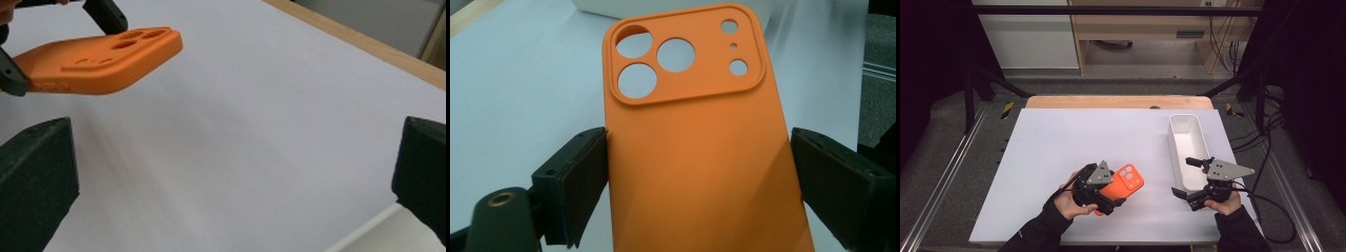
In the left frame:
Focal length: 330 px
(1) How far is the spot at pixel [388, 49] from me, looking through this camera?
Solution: 52.9 cm
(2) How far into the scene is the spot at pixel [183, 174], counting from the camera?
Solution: 27.6 cm
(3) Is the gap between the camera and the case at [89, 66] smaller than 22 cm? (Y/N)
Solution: Y
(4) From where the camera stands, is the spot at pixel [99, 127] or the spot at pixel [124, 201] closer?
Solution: the spot at pixel [124, 201]
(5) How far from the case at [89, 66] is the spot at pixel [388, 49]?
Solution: 50.1 cm
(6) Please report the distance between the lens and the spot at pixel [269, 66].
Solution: 42.3 cm
